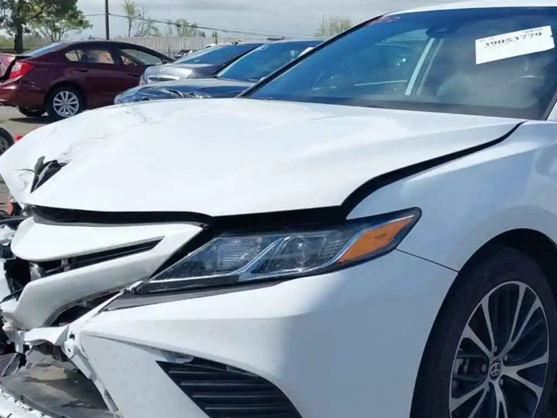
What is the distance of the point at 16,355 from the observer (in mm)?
2928

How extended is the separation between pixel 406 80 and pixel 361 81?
0.23 meters

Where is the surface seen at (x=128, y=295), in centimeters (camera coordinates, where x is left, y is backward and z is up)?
(40, -246, -23)

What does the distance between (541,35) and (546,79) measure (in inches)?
12.1

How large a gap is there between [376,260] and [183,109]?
5.35ft

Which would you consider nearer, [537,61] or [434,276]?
[434,276]

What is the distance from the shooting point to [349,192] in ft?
7.95

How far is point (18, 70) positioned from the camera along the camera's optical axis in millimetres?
15833

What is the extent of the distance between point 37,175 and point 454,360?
1.65m

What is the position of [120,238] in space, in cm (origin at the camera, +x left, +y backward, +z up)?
(44, -255, -8)

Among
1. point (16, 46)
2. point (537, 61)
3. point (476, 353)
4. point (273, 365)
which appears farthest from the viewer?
point (16, 46)

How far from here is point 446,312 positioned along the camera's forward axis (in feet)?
8.36

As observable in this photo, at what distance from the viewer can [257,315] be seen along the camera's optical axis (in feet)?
7.46

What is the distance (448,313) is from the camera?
2.55 metres

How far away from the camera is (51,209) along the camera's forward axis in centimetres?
283

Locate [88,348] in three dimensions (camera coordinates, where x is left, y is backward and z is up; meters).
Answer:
(0.51, -2.46, -0.37)

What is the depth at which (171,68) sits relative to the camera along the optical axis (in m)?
13.0

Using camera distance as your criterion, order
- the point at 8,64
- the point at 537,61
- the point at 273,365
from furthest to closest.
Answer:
the point at 8,64, the point at 537,61, the point at 273,365

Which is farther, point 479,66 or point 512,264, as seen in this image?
point 479,66

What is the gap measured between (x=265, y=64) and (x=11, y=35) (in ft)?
154

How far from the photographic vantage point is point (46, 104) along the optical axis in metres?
16.0

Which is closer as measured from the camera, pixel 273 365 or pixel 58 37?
pixel 273 365

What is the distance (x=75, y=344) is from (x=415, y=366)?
0.94 m
